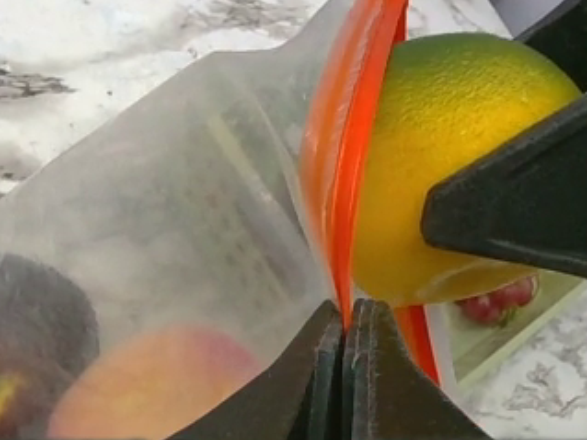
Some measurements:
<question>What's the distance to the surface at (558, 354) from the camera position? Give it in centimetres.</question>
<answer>It's 54 centimetres away.</answer>
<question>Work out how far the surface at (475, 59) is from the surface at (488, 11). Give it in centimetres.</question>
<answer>Around 73 centimetres, point to point.</answer>
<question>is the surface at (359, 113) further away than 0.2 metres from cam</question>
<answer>Nope.</answer>
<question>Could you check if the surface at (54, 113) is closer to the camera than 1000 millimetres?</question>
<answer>Yep.</answer>
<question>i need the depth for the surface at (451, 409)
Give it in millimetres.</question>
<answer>Somewhere near 87 millimetres.</answer>
